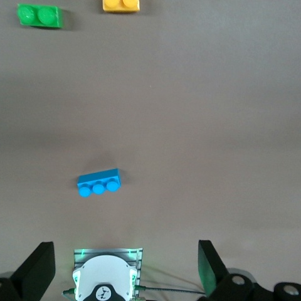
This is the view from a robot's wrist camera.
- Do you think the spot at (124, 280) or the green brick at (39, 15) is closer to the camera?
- The green brick at (39, 15).
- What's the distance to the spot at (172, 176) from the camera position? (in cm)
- Around 60.7 centimetres.
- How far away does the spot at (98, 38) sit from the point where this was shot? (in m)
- Around 0.460 metres.
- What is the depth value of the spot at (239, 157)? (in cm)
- Around 61.0 centimetres.
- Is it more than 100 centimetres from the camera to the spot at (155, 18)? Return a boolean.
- False
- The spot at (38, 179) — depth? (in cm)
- Around 56.3 centimetres.
